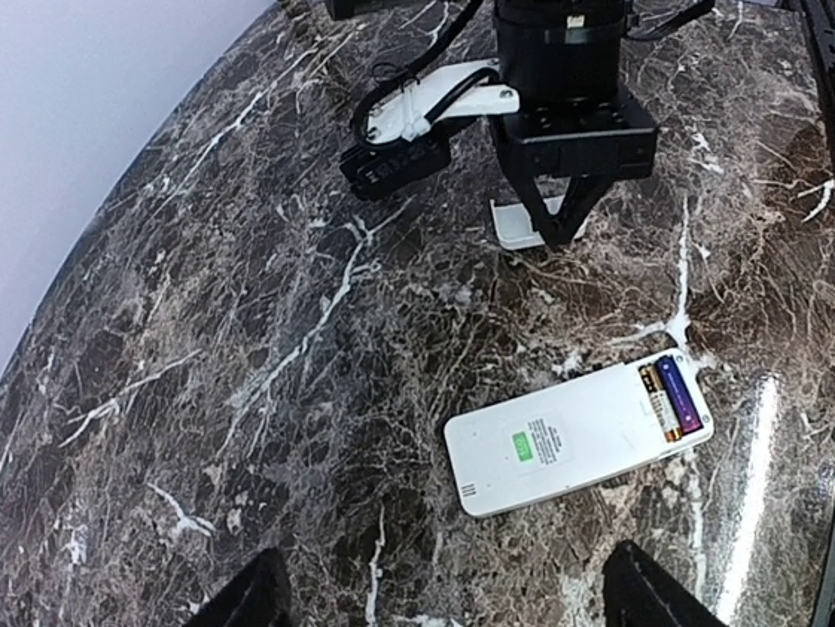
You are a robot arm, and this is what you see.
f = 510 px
Query: Is the purple battery located at the right of the gripper, in this picture?
Result: Yes
